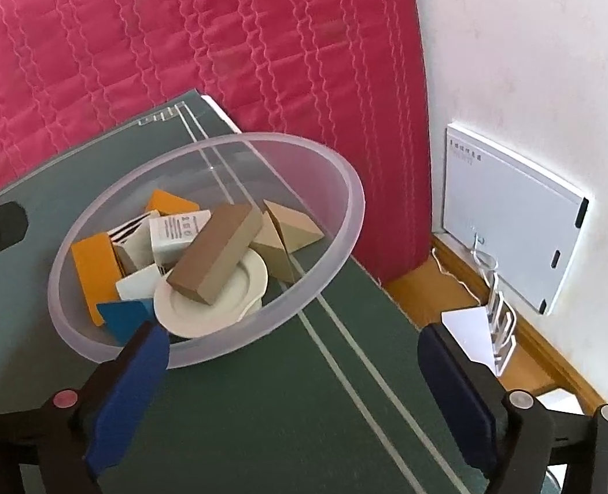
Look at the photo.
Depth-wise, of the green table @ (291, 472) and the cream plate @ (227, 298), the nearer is the green table.
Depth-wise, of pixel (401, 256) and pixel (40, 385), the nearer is pixel (40, 385).
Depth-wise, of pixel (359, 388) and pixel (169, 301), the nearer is pixel (359, 388).
